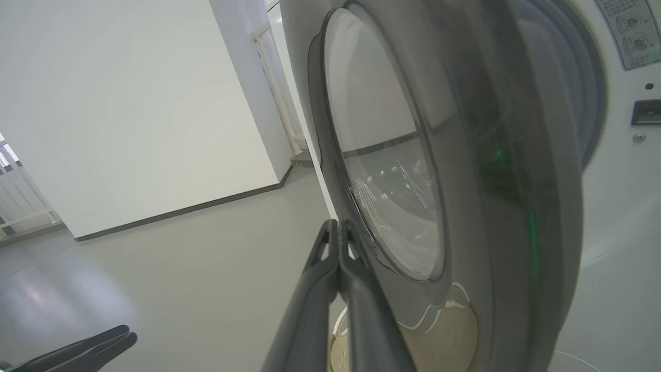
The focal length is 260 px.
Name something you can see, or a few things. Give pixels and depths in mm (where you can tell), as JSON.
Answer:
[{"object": "white wall", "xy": [128, 128], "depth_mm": 1443}, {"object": "washing machine", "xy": [619, 206]}]

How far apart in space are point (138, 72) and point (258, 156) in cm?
77.3

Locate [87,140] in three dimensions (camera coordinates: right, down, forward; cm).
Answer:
(-146.2, -27.5, 146.6)

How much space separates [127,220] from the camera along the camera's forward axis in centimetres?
164.2

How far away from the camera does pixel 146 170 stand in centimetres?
150.7

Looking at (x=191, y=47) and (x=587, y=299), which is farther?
(x=191, y=47)

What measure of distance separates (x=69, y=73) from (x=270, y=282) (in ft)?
5.229

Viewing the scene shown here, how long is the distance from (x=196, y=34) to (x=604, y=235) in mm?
1704

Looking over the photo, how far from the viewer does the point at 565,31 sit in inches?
8.23

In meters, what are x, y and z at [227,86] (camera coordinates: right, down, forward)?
(-0.559, -0.547, 1.376)

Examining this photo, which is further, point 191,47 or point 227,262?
point 191,47

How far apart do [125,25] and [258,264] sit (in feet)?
4.603

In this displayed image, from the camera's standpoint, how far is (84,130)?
143.8 centimetres

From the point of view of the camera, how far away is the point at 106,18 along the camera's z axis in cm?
120.3

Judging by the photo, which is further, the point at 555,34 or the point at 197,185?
the point at 197,185

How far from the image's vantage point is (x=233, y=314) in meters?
0.741

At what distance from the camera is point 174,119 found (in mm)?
1411

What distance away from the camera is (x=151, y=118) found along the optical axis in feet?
4.624
